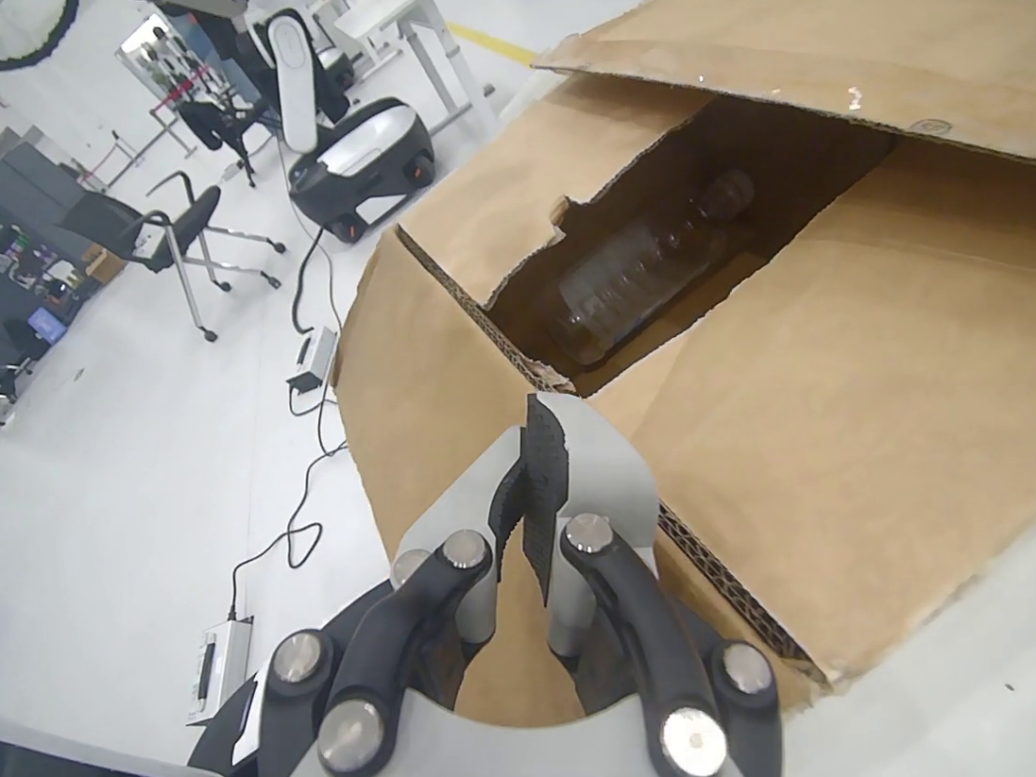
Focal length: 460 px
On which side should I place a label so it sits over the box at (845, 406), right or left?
right
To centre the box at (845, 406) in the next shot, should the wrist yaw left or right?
right
